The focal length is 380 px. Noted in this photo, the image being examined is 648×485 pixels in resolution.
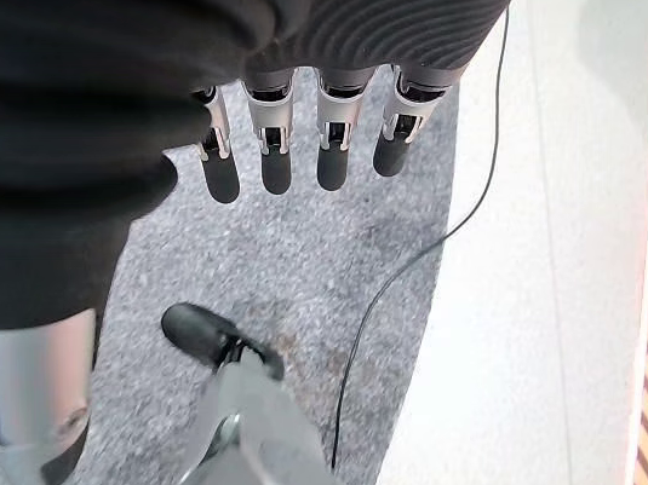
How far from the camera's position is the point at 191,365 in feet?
1.771

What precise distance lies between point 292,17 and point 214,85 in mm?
20

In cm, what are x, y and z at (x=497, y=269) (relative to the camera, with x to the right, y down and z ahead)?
(30.6, 4.9, 70.0)

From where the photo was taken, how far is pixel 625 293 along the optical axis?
2.453 feet

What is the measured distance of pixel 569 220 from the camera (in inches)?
29.83

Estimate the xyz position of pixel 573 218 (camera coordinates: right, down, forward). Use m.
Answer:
(0.468, -0.043, 0.762)

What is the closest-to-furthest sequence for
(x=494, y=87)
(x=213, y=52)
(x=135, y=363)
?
(x=213, y=52) < (x=135, y=363) < (x=494, y=87)

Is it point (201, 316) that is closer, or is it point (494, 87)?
point (201, 316)

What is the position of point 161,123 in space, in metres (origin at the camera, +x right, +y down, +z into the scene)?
(-0.027, -0.020, 0.064)

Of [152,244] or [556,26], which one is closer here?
[152,244]

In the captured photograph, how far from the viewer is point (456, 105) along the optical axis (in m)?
0.755

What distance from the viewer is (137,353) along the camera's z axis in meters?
0.524

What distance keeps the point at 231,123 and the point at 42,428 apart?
621 mm

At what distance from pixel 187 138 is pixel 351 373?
1.861 feet

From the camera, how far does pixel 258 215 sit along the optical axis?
61.3cm

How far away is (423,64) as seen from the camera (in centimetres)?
10.4

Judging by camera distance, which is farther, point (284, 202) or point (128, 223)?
point (284, 202)

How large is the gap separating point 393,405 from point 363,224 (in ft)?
0.973

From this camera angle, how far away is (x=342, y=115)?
0.461ft

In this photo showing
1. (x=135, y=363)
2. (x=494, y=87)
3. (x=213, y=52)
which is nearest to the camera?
(x=213, y=52)

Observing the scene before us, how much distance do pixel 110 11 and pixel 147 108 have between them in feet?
0.050

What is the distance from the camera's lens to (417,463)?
58.8 centimetres

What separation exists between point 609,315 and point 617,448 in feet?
0.749
